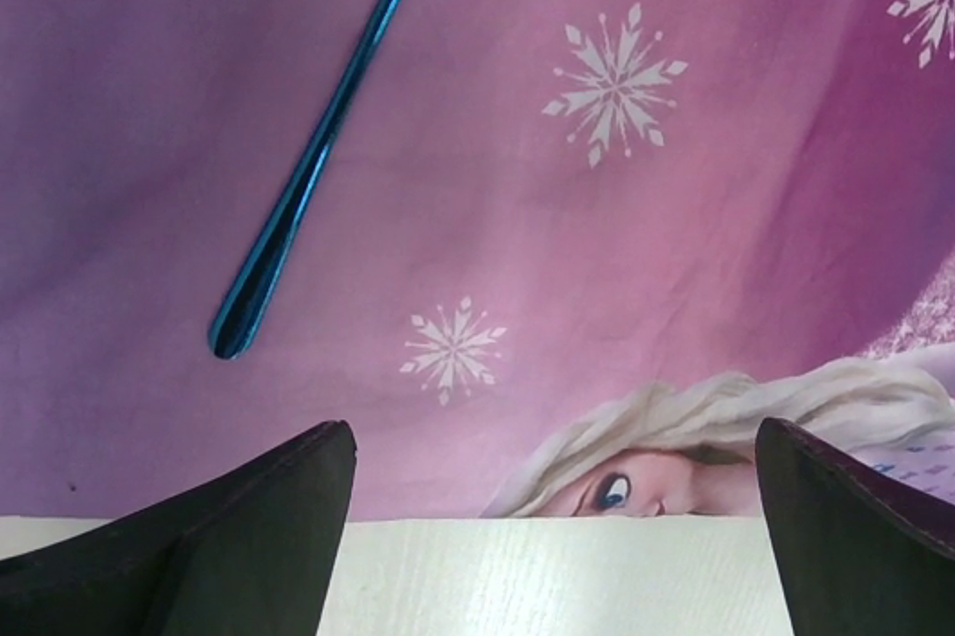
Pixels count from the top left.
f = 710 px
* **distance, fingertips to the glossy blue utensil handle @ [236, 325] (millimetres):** 111
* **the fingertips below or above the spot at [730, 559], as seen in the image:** above
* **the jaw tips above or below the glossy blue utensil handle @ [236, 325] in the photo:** below
